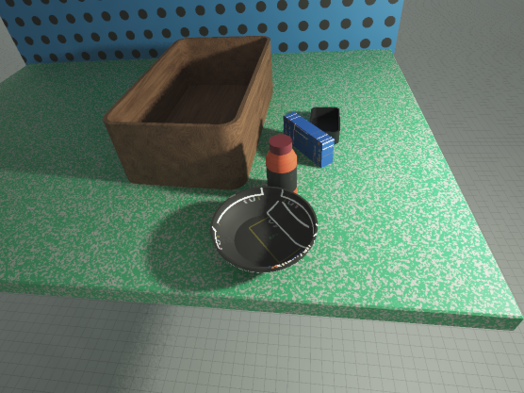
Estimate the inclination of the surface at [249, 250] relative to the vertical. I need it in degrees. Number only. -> 90
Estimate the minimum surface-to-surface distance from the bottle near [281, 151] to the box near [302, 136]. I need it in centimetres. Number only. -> 6
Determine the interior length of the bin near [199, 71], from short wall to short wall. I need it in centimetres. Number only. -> 33
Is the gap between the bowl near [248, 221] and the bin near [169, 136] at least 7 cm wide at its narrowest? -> no
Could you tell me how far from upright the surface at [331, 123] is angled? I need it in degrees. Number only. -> 90
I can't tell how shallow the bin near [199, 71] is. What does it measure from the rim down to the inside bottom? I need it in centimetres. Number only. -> 11
